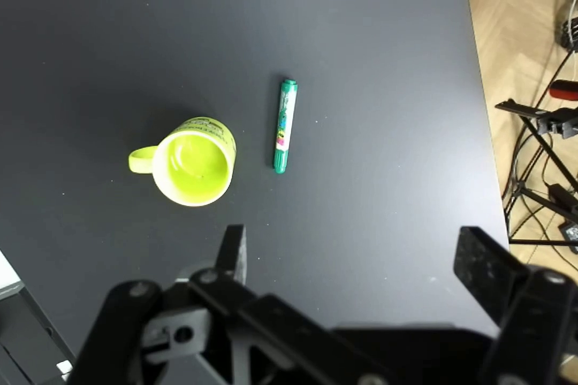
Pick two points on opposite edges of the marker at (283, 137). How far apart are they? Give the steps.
Real size ≈ 11.9 cm
Edge pixels: (280, 173), (289, 79)
Size in pixels = sqrt((289 - 280)^2 + (173 - 79)^2) = 94 px
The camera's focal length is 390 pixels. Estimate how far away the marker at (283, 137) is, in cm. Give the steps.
Depth = focal length * real size / size in pixels = 390 * 11.9 / 94 = 49.4 cm
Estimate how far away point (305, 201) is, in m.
0.55
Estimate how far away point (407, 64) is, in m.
0.49
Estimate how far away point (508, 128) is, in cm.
131.1
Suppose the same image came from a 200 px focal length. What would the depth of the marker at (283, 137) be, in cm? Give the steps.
Depth = focal length * real size / size in pixels = 200 * 11.9 / 94 = 25.3 cm
